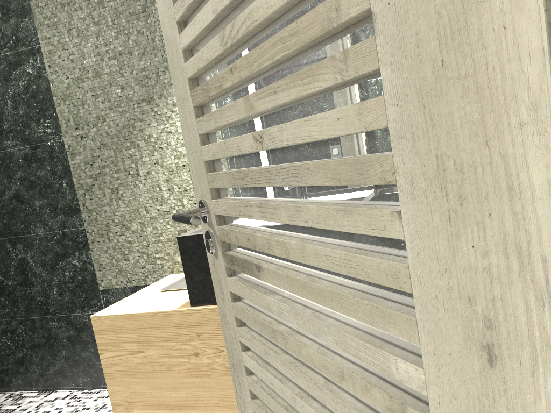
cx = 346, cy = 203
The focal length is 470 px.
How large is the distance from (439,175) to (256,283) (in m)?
0.69

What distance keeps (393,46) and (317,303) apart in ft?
1.45

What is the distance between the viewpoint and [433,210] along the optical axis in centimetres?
49

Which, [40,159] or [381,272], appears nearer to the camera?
[381,272]

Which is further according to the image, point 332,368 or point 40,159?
point 40,159

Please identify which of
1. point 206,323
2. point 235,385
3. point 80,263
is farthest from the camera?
point 80,263

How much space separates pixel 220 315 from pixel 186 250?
0.85 meters

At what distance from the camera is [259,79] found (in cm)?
83

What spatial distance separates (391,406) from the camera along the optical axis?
25.3 inches

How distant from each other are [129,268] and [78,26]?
4.72 feet

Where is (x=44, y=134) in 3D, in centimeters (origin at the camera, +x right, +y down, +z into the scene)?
(-184, -42, 287)

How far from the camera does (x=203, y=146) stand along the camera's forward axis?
1135 mm

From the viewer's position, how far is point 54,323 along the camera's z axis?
10.1ft

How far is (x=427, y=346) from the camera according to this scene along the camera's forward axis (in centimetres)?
55

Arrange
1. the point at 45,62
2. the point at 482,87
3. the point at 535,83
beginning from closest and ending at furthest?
the point at 535,83
the point at 482,87
the point at 45,62

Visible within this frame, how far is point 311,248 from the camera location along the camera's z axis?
29.5 inches

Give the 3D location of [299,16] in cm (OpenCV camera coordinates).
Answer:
(-7, -27, 68)

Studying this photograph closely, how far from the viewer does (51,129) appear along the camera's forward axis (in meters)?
2.85

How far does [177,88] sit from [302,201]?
0.61m

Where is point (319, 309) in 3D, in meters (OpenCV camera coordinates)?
(-0.05, 0.19, 0.82)

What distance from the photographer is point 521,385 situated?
0.44 m

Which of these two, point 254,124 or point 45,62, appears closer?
point 254,124

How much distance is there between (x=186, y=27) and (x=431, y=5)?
0.77 meters
